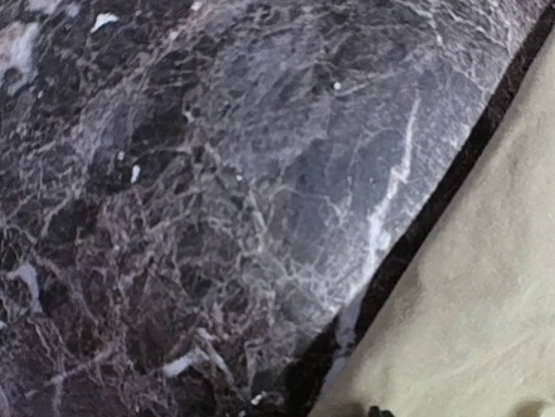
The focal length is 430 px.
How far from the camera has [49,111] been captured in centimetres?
8.6

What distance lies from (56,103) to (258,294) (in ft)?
0.209

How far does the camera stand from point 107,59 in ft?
0.286

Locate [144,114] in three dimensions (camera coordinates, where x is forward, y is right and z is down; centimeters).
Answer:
(9.0, -2.9, -2.0)

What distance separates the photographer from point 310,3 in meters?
0.095

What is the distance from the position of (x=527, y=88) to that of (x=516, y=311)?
0.063 meters

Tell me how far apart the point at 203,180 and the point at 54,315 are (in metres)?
0.048

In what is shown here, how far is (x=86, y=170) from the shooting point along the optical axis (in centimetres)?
8.9

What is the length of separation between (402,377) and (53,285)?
0.087m

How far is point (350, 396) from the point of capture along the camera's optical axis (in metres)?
0.097

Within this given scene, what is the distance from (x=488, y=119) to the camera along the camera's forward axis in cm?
10.9

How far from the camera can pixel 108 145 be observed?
8.9cm

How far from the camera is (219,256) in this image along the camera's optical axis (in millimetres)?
97

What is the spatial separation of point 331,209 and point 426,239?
26 mm

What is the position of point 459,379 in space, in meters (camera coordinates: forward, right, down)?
(0.105, 0.049, 0.047)

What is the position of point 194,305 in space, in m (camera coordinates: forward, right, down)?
(0.097, -0.019, 0.022)

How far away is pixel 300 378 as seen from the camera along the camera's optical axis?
10.5cm

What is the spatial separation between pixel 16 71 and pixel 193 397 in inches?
3.45
